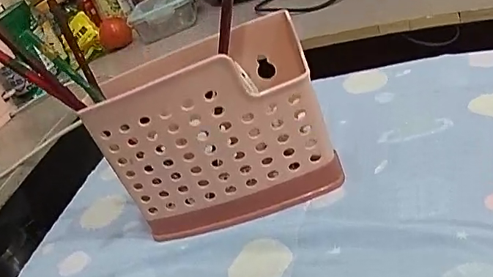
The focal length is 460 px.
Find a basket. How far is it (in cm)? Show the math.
Pixel: (204, 153)
Endpoints: (115, 170), (316, 96)
Span in pixels = √((316 − 115)² + (170 − 96)²) = 214 px
True span ≈ 17.9 cm
Depth = focal length × true span ÷ span in pixels = 460 × 17.9 ÷ 214 = 38.5 cm
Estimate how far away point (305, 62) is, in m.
0.35
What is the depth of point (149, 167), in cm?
38.5
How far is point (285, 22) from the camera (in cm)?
35.2
